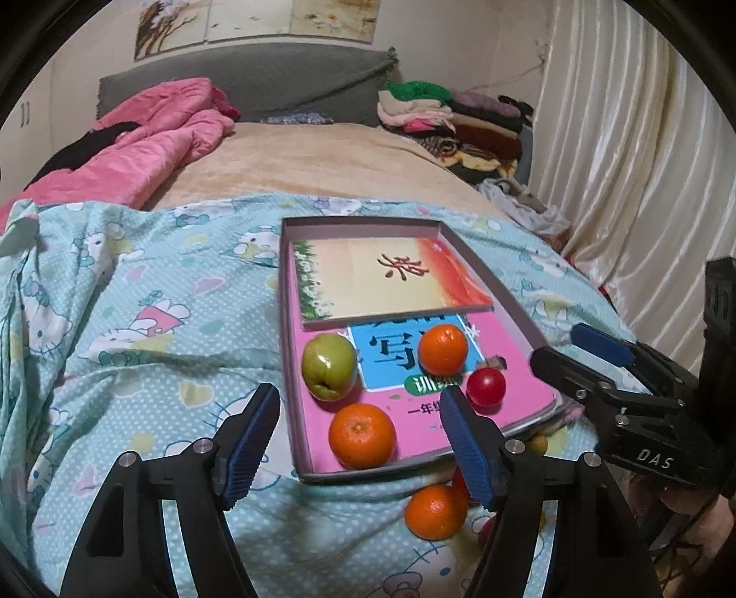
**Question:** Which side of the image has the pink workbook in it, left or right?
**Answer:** right

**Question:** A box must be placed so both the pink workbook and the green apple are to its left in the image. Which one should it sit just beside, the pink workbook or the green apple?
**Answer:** the pink workbook

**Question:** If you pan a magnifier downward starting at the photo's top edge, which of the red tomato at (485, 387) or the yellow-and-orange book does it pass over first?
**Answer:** the yellow-and-orange book

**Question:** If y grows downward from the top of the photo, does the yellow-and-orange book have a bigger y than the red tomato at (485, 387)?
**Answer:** no

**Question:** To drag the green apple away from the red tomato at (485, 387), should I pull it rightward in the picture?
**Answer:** no

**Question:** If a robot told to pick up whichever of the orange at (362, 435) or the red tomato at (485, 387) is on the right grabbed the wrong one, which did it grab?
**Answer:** the orange

